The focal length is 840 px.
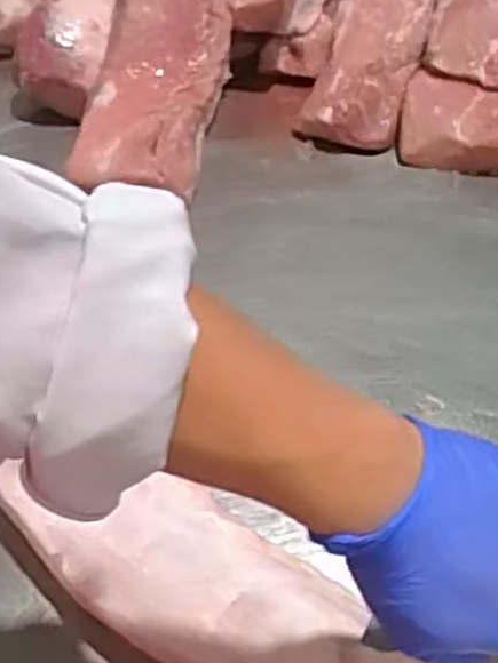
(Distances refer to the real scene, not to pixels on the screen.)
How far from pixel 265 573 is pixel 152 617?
7.1 cm

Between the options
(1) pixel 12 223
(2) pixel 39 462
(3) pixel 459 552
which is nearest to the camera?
(1) pixel 12 223

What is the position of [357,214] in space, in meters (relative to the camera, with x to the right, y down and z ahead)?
(0.115, -0.124, 0.883)

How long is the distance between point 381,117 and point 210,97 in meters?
0.188

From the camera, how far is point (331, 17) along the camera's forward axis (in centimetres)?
101.5

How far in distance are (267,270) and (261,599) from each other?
1.237 feet

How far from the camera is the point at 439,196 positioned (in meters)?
0.905

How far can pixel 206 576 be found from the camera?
1.693 feet

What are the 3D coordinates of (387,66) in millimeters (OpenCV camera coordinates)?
(157, -300, 943)

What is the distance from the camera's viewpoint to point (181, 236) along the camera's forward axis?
28.6 centimetres

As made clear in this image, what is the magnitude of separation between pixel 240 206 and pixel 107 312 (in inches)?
24.66

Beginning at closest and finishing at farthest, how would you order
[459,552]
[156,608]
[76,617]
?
1. [459,552]
2. [156,608]
3. [76,617]

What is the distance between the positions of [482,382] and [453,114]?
0.353 m

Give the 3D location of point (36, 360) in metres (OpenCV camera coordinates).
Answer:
(-0.068, 0.009, 0.277)

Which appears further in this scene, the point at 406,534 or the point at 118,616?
the point at 118,616

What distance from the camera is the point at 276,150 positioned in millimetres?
945

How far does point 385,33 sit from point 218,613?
0.708 m

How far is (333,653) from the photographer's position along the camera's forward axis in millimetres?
471

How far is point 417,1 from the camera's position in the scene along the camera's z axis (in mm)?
987

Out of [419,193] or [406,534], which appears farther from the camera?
[419,193]

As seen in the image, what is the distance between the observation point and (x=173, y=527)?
0.537 metres

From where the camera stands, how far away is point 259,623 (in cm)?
48.9
